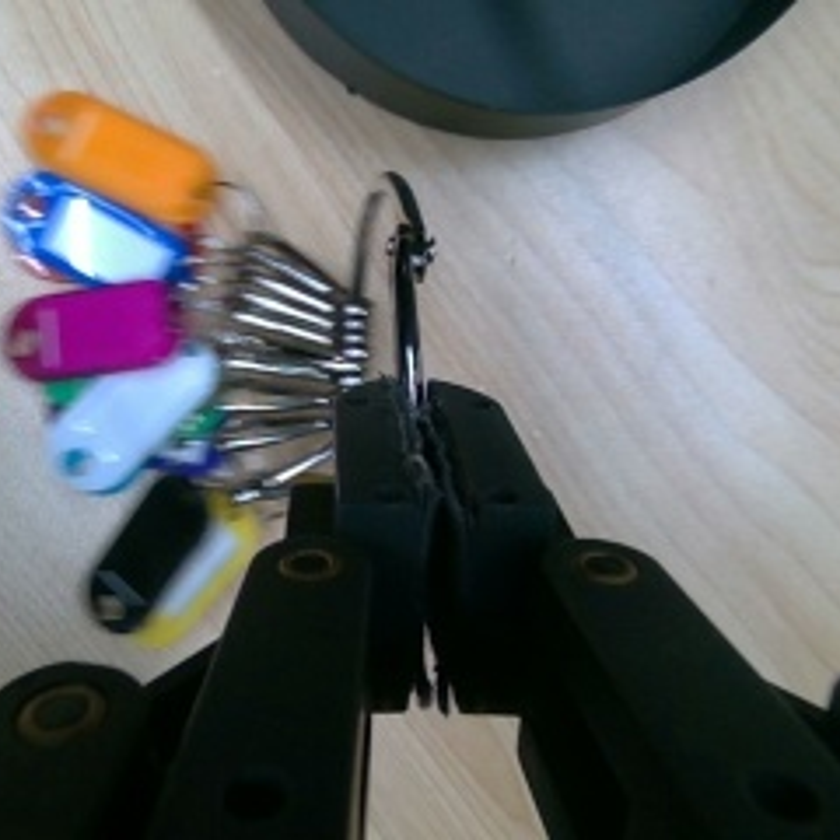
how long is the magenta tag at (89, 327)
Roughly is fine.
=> 5 cm
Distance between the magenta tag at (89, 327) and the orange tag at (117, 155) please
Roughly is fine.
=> 4 cm
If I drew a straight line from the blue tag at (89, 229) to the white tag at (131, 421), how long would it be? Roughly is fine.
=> 5 cm
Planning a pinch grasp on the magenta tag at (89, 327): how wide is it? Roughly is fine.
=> 2 cm
